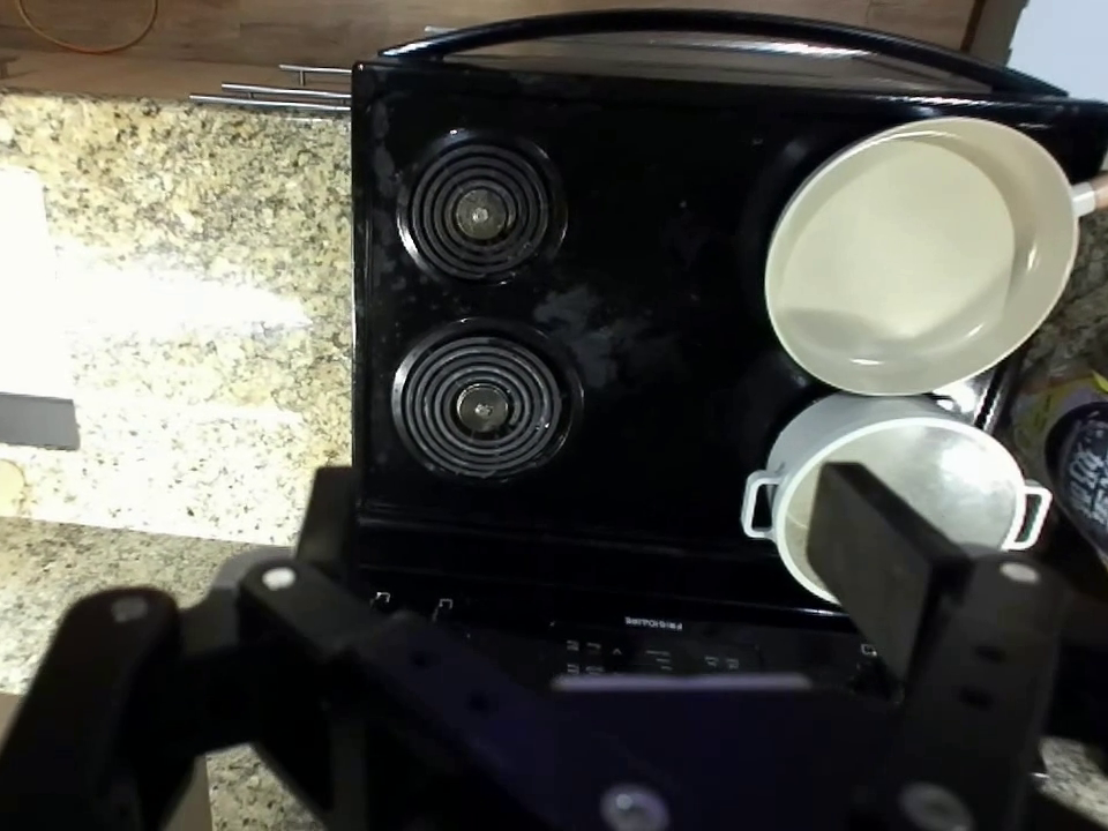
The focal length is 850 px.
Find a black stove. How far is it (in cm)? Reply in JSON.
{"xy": [581, 388], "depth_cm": 101.2}
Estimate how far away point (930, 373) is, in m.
0.921
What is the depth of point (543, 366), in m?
0.997
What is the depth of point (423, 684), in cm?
8.7
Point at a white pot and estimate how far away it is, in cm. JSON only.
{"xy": [929, 454], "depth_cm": 90.4}
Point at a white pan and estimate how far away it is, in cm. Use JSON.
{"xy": [925, 234], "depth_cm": 87.9}
